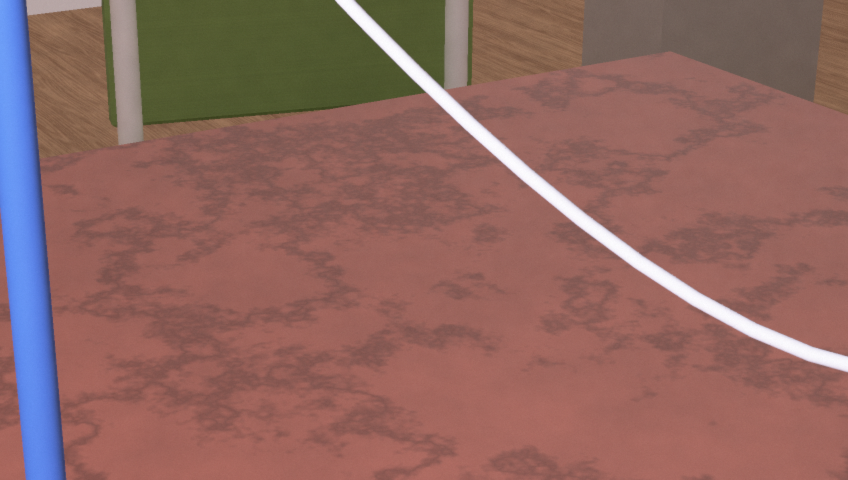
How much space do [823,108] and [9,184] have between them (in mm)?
823

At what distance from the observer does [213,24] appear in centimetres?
180.3

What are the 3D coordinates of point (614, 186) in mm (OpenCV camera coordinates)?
(120, -34, 1030)

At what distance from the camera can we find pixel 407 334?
32.48 inches

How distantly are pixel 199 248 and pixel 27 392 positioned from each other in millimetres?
427

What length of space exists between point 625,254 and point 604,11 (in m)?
1.923

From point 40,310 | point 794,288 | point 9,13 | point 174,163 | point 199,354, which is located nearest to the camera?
point 9,13

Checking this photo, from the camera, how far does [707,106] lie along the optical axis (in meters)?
1.190

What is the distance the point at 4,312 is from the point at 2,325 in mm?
16

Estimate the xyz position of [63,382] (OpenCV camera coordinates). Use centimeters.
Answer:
(-17.0, 6.7, 77.3)

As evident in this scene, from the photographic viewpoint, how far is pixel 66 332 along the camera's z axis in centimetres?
82.4

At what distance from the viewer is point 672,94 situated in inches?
47.92

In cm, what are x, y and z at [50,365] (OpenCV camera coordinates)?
(-11.5, 3.9, 50.4)

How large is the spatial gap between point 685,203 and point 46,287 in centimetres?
57.8

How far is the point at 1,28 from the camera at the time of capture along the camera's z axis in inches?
18.17

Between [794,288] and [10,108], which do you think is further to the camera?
[794,288]

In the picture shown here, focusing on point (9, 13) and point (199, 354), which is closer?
point (9, 13)

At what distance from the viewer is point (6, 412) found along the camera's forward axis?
744 mm

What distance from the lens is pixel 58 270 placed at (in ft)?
2.946

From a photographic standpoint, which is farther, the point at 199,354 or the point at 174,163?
the point at 174,163

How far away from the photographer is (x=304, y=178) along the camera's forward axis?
103.9cm

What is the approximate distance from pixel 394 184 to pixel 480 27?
3498 mm

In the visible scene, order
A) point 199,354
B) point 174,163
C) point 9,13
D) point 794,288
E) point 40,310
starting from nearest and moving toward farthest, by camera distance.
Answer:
point 9,13 → point 40,310 → point 199,354 → point 794,288 → point 174,163
